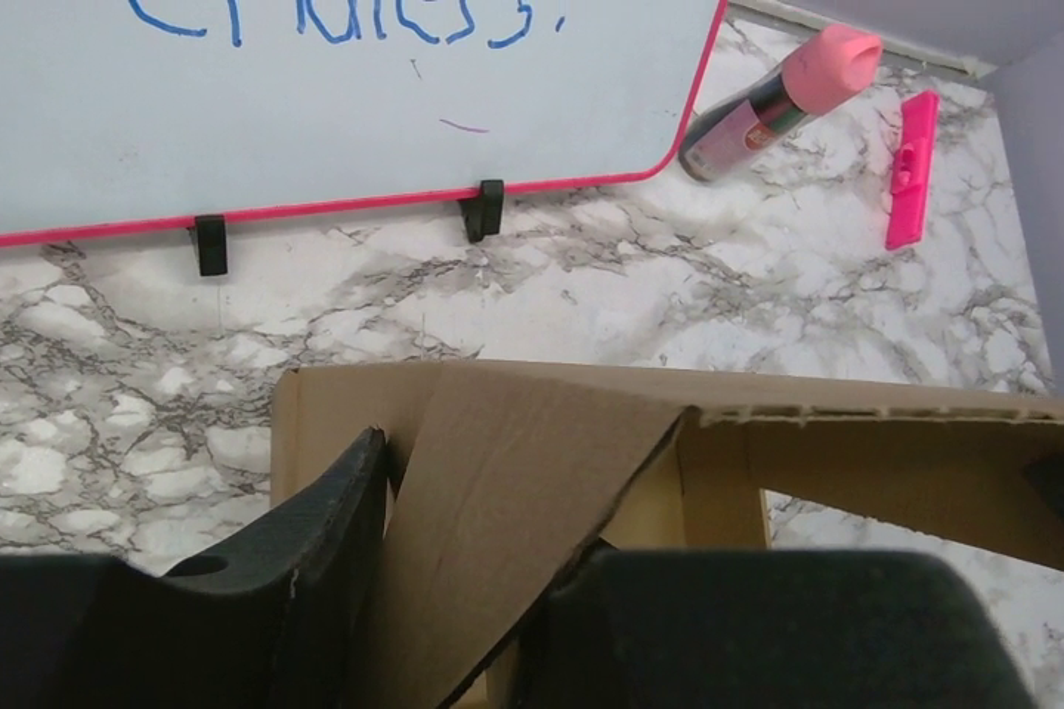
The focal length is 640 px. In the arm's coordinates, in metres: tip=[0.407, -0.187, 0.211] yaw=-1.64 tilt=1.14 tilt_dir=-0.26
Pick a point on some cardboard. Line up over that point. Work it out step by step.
Cardboard: at (553, 451)
Spot straight below the gripper: (292, 481)
Gap right in the image ≈ -0.010 m, ignoring height (the point only appears right of the landing spot because of the viewpoint)
Gap up in the image ≈ -0.009 m, ignoring height (the point only appears above the landing spot because of the viewpoint)
Image right, in the arm's axes = (cos(yaw), sin(yaw)) = (cos(-1.64), sin(-1.64)) = (-0.069, -0.998)
Image up, in the arm's axes = (-sin(yaw), cos(yaw)) = (0.998, -0.069)
Move = gap right × image right + gap up × image up = -0.010 × (-0.069, -0.998) + (-0.009) × (0.998, -0.069) = (-0.008, 0.011) m
New position = tip + move = (0.407, -0.187) + (-0.008, 0.011) = (0.399, -0.176) m
Distance to move = √((-0.008)² + 0.011²) = 0.014 m
Lined up before the move (within 0.02 m)? 0.014 < 0.02, so yes
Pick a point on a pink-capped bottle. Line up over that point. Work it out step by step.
Pink-capped bottle: at (826, 70)
Spot straight below the gripper: (292, 481)
Gap right in the image ≈ 0.259 m
Gap up in the image ≈ 0.224 m
Image right, in the arm's axes = (cos(yaw), sin(yaw)) = (cos(-1.64), sin(-1.64)) = (-0.069, -0.998)
Image up, in the arm's axes = (-sin(yaw), cos(yaw)) = (0.998, -0.069)
Move = gap right × image right + gap up × image up = 0.259 × (-0.069, -0.998) + 0.224 × (0.998, -0.069) = (0.206, -0.274) m
New position = tip + move = (0.407, -0.187) + (0.206, -0.274) = (0.613, -0.461) m
Distance to move = √(0.206² + (-0.274)²) = 0.343 m
Lined up before the move (within 0.02 m)? 0.343 ≥ 0.02, so no
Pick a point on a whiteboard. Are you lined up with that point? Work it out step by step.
Whiteboard: at (43, 118)
Spot straight below the gripper: (292, 481)
Gap right in the image ≈ -0.116 m
Gap up in the image ≈ 0.136 m
Image right, in the arm's axes = (cos(yaw), sin(yaw)) = (cos(-1.64), sin(-1.64)) = (-0.069, -0.998)
Image up, in the arm's axes = (-sin(yaw), cos(yaw)) = (0.998, -0.069)
Move = gap right × image right + gap up × image up = -0.116 × (-0.069, -0.998) + 0.136 × (0.998, -0.069) = (0.144, 0.106) m
New position = tip + move = (0.407, -0.187) + (0.144, 0.106) = (0.551, -0.081) m
Distance to move = √(0.144² + 0.106²) = 0.179 m
Lined up (within 0.02 m)? 0.179 ≥ 0.02, so no
